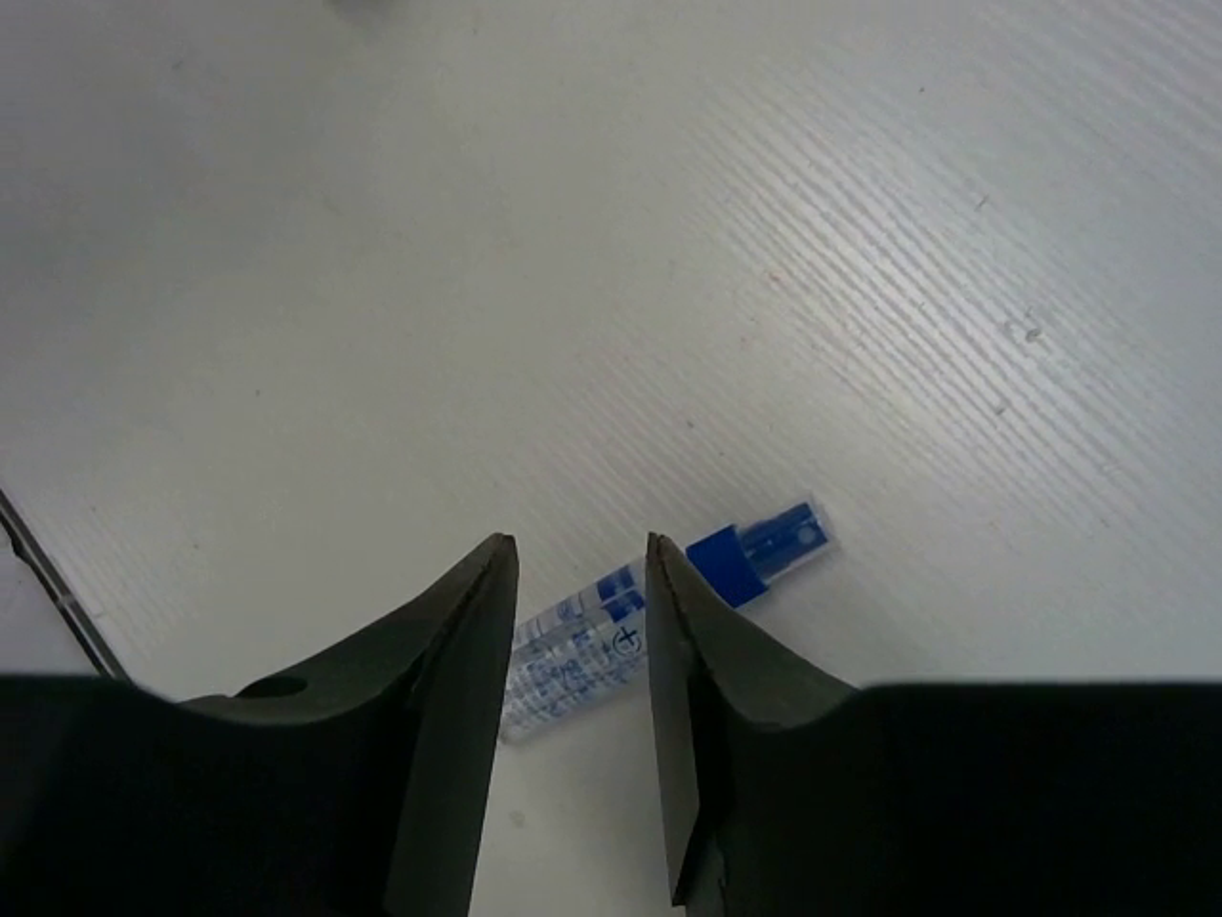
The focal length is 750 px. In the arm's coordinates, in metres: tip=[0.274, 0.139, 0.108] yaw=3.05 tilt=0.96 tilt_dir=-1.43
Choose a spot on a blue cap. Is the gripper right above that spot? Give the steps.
Blue cap: pixel (736, 558)
Where the gripper would land: (684, 531)
Error right in the picture ≈ 0.020 m
Error up in the picture ≈ -0.006 m
Picture right, in the arm's axes = (cos(yaw), sin(yaw)) = (cos(3.05), sin(3.05)) = (-0.996, 0.091)
Picture up, in the arm's axes = (-sin(yaw), cos(yaw)) = (-0.091, -0.996)
Move = error right × picture right + error up × picture up = 0.020 × (-0.996, 0.091) + (-0.006) × (-0.091, -0.996) = (-0.019, 0.008) m
New position = tip + move = (0.274, 0.139) + (-0.019, 0.008) = (0.255, 0.147) m
Distance to move = √((-0.019)² + 0.008²) = 0.021 m
Lined up (within 0.02 m)? 0.021 ≥ 0.02, so no
